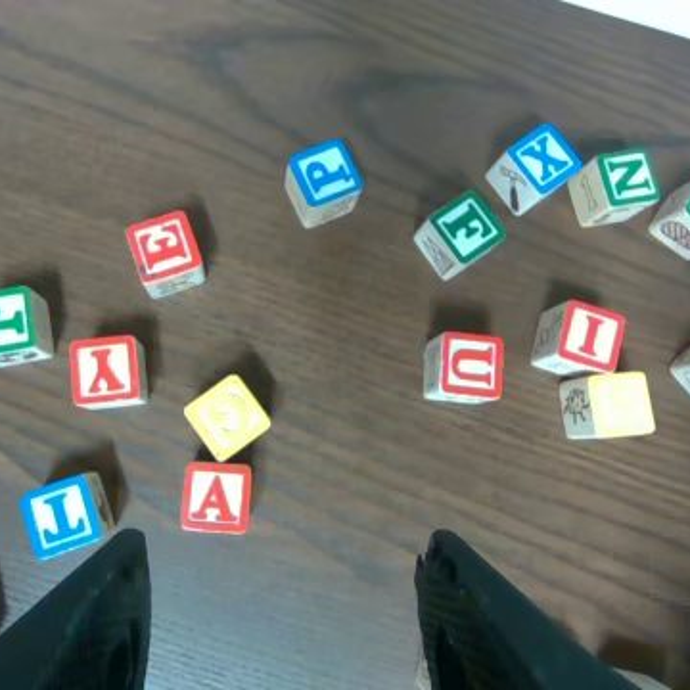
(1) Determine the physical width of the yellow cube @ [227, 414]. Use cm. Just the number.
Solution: 3.0
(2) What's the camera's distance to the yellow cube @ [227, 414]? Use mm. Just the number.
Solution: 287
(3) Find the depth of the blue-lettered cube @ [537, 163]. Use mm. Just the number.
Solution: 316
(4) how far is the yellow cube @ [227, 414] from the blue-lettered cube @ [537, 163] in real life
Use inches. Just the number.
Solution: 7.9
